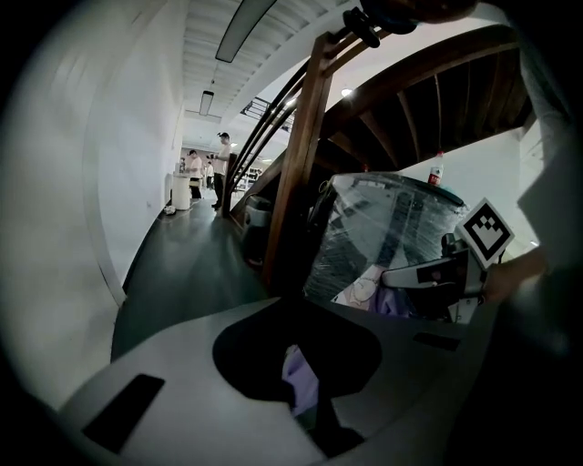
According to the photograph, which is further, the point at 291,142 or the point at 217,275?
the point at 217,275

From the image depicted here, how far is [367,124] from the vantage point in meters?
0.729

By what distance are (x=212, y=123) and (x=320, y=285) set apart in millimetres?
4849

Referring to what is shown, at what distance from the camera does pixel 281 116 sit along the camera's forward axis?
3.392ft

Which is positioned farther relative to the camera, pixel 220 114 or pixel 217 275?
pixel 220 114

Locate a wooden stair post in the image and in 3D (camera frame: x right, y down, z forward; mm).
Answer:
(300, 154), at (72, -504, 836)

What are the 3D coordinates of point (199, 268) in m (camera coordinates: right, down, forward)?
(-0.865, 0.361, 1.161)

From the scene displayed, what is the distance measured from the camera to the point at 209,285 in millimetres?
1014

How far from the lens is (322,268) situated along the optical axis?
27.31 inches

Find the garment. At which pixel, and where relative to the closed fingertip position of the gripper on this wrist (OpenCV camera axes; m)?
[370,289], offset (0.112, 0.035, 0.068)

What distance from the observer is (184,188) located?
236.5cm

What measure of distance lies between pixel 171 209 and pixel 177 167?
184.1cm

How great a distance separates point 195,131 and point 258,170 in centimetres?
296.0

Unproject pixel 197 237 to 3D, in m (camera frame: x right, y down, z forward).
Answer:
(-1.260, 0.089, 1.684)

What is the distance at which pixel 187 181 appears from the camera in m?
2.367

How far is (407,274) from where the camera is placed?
0.475 ft

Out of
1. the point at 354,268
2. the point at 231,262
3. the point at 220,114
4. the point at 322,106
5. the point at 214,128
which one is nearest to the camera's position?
the point at 354,268

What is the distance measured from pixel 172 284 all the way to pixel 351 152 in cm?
189.2

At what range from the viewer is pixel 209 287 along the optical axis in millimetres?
997
